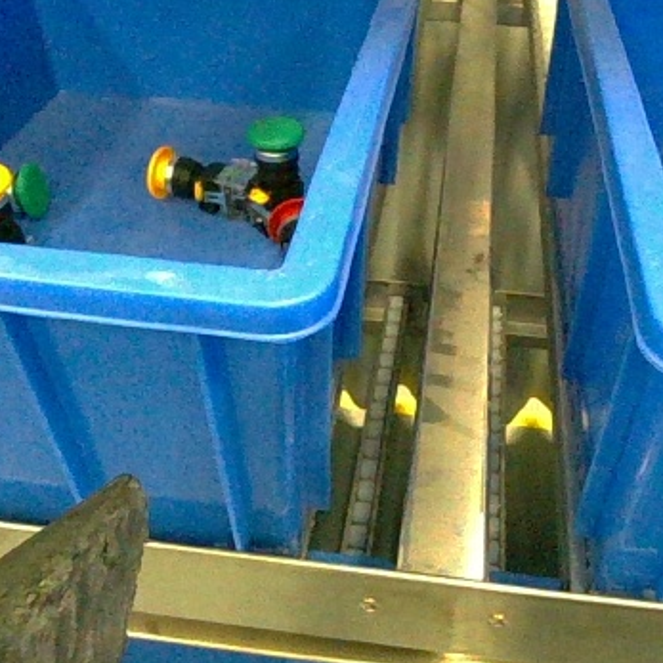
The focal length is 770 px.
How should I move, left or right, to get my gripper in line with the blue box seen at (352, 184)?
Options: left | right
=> left
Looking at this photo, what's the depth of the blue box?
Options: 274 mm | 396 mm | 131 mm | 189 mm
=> 274 mm
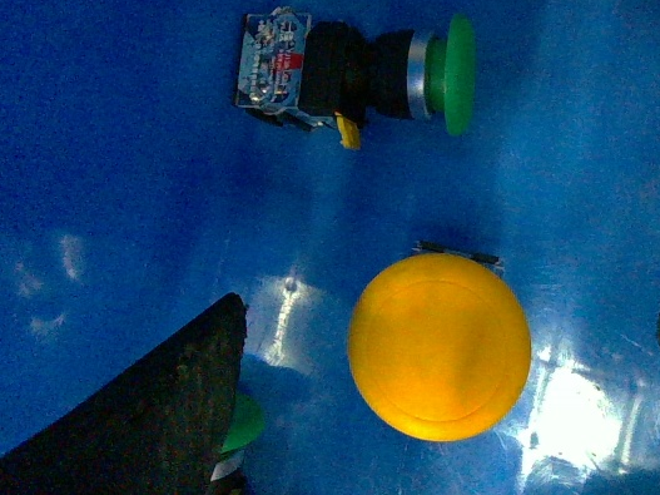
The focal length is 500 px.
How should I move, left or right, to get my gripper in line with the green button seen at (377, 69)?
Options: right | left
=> left
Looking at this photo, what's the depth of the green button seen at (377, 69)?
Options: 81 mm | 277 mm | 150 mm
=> 150 mm
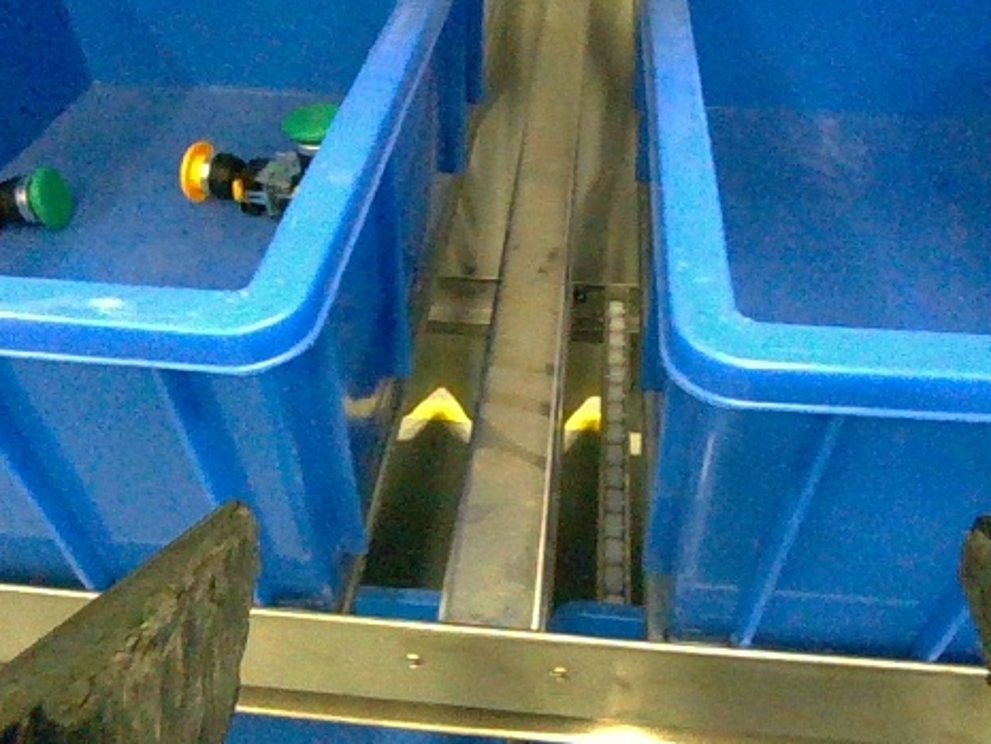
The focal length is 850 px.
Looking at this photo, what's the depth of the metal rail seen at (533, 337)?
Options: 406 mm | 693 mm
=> 406 mm
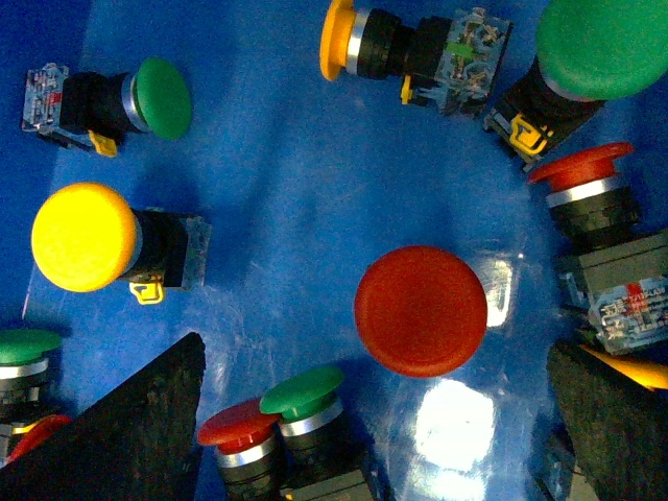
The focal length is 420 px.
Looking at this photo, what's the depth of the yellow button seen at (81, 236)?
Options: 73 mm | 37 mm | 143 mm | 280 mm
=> 143 mm
